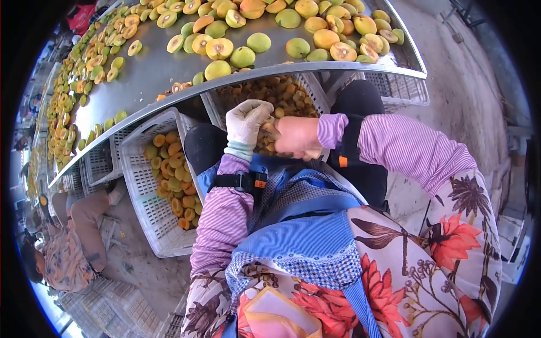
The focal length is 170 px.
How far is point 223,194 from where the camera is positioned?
28.7cm

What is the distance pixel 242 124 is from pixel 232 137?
0.035m

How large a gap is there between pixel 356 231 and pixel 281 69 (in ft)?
1.079

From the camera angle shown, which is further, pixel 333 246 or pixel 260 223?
pixel 260 223

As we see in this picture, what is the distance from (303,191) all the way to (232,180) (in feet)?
0.449

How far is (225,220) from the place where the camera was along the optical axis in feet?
0.920

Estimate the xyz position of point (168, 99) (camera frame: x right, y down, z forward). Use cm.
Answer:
(-25.1, -18.9, 32.3)

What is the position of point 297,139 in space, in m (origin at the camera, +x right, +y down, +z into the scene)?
(0.034, -0.060, 0.257)

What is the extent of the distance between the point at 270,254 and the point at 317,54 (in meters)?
0.422

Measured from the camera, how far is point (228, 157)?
0.301 meters

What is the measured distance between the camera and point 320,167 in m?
0.391

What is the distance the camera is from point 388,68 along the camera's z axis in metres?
0.306

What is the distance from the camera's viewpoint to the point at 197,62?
0.361 metres

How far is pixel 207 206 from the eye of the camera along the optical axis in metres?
0.295

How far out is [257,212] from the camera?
36.1 cm

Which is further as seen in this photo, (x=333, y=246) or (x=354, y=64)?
(x=354, y=64)

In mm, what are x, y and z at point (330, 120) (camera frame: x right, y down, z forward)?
(76, -80, 219)

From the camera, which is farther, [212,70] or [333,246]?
[212,70]

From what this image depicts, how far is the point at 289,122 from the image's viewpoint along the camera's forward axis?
26.1 cm

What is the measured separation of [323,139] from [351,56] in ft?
0.894

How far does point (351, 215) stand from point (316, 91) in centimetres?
43.4
